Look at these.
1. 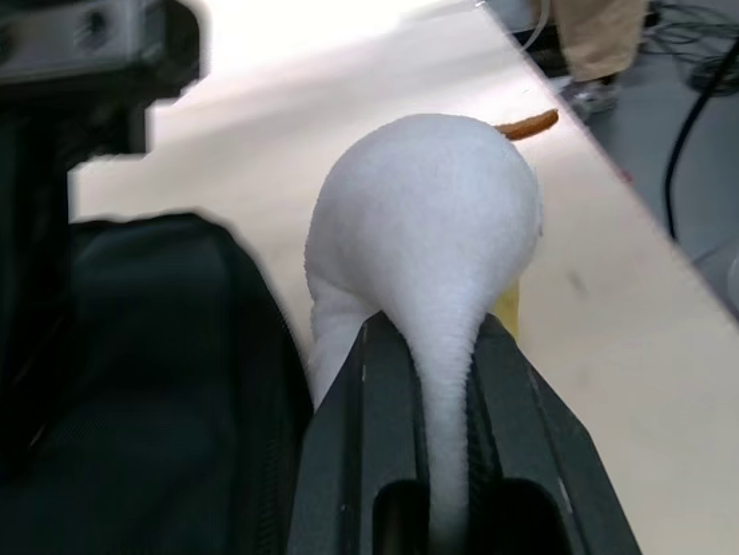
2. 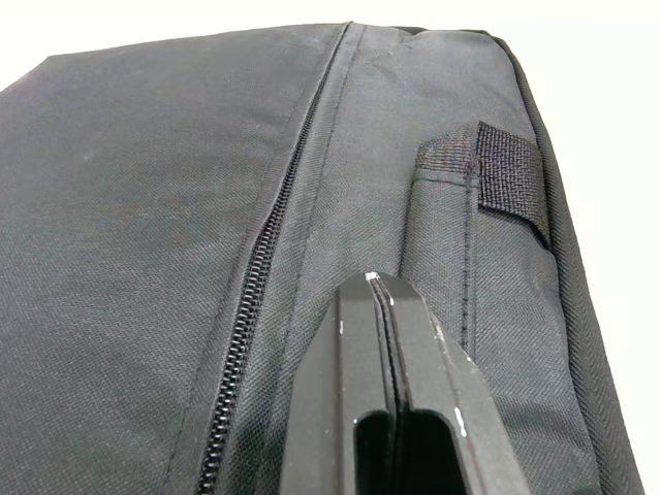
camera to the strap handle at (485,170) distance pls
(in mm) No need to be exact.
129 mm
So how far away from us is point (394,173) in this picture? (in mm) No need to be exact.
132 mm
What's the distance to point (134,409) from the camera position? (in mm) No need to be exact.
85 mm
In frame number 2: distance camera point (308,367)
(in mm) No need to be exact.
67 mm
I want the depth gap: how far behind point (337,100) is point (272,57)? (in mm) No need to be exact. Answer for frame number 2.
31 mm
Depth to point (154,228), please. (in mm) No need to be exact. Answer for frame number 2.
125 mm
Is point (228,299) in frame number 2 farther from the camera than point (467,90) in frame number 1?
No
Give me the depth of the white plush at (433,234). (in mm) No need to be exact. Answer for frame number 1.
77 mm
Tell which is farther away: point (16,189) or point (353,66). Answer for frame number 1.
Point (353,66)
